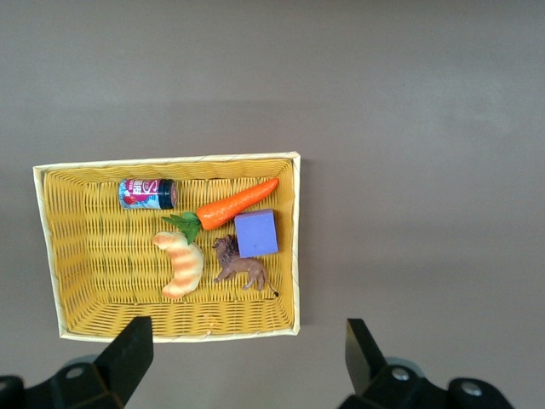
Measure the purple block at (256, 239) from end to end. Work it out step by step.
True size ~ 6.8 cm
Edge pixels: (253, 211), (259, 255)
Size in pixels = sqrt((259 - 253)**2 + (255 - 211)**2) = 44 px
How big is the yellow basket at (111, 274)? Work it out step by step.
True size ~ 38.5 cm
Edge pixels: (48, 256), (297, 243)
Size in pixels = sqrt((297 - 48)**2 + (256 - 243)**2) = 249 px
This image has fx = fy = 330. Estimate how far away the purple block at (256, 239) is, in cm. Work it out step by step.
Depth = focal length * true size / size in pixels = 330 * 6.8 / 44 = 51.0 cm
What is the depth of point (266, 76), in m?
0.526
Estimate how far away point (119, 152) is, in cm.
53.8
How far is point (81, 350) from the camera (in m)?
0.591
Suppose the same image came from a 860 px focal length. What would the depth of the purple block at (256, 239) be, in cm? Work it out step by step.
Depth = focal length * true size / size in pixels = 860 * 6.8 / 44 = 132.9 cm
